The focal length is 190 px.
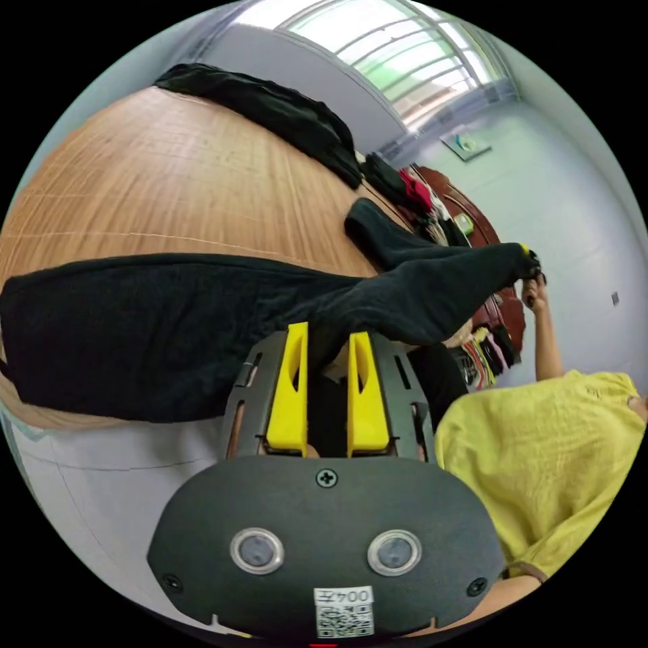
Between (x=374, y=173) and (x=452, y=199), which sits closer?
(x=374, y=173)

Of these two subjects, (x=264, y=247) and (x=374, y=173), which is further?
(x=374, y=173)

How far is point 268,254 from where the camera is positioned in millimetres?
285

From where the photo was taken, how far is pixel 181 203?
19.7 cm

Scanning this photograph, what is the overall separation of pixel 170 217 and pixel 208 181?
0.123 meters

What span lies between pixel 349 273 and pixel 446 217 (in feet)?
5.201

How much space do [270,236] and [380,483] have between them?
13.74 inches

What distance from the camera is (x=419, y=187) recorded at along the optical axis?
3.717ft

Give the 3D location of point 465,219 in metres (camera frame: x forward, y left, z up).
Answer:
(1.591, -1.603, 1.266)

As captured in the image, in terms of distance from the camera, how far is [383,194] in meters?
1.101

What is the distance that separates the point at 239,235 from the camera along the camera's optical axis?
0.257 meters

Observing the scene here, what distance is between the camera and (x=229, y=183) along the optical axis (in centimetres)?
27.1

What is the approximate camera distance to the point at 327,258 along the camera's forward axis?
38.9 cm

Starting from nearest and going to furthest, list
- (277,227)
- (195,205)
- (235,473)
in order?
(235,473)
(195,205)
(277,227)

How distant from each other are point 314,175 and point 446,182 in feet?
8.077

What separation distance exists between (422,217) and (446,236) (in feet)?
0.898

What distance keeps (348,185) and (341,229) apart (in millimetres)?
444

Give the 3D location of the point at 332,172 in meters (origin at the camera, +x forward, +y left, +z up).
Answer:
(0.648, -0.031, 0.675)

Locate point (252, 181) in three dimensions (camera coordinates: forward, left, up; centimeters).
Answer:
(31.5, 15.7, 31.8)

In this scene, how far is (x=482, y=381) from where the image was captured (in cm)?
122.2

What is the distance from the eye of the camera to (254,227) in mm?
282

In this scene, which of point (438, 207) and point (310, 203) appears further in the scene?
point (438, 207)

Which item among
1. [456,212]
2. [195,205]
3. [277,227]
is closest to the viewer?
[195,205]
